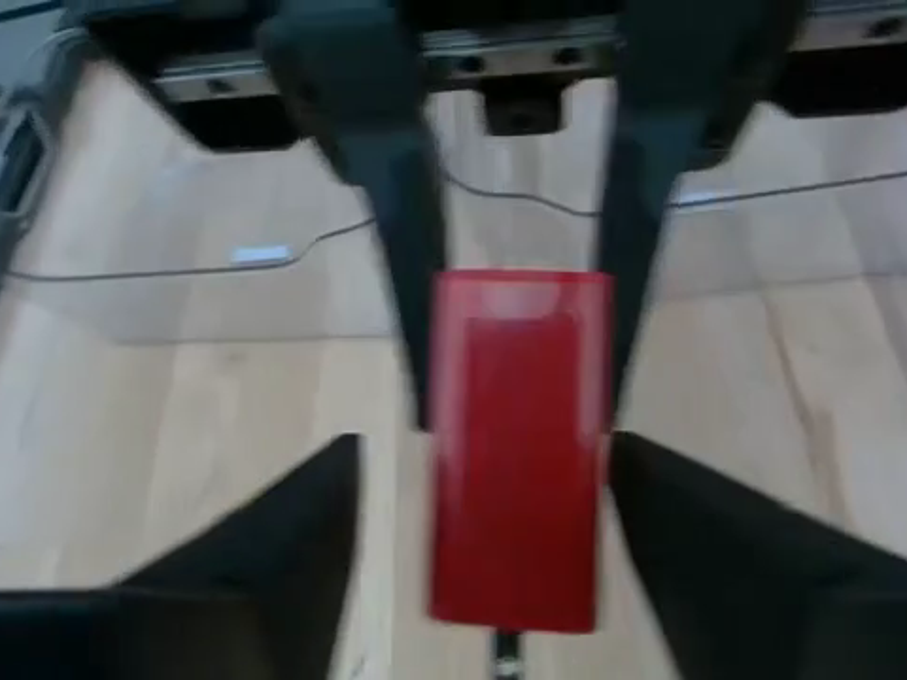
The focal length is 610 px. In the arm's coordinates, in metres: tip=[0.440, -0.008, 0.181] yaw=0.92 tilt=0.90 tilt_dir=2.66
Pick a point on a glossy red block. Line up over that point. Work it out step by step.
Glossy red block: pixel (520, 350)
Going straight down, the gripper lands at: (482, 452)
Gap right in the picture ≈ 0.009 m
Gap up in the picture ≈ 0.012 m
Picture right, in the arm's axes = (cos(yaw), sin(yaw)) = (cos(0.92), sin(0.92)) = (0.606, 0.796)
Picture up, in the arm's axes = (-sin(yaw), cos(yaw)) = (-0.796, 0.606)
Move = gap right · picture right + gap up · picture up = 0.009 · (0.606, 0.796) + 0.012 · (-0.796, 0.606) = (-0.004, 0.014) m
New position = tip + move = (0.440, -0.008) + (-0.004, 0.014) = (0.436, 0.006) m
Length of the move = √((-0.004)² + 0.014²) = 0.015 m
Already lined up (within 0.02 m)? 0.015 < 0.02, so yes
